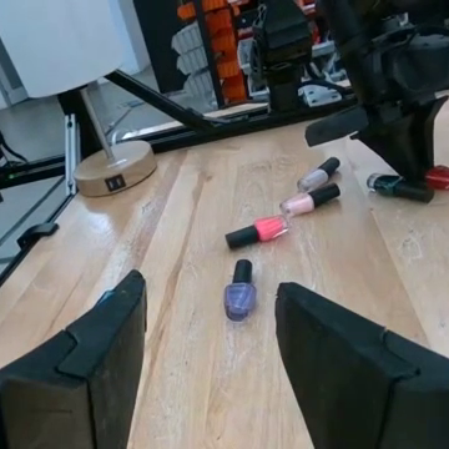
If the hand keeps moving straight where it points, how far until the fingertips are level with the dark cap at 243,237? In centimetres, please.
27.5 cm from the fingertips.

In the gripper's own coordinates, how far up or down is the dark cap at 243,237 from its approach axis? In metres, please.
The gripper should go 0.095 m down.

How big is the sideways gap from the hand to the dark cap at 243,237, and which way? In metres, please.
0.063 m right, roughly.

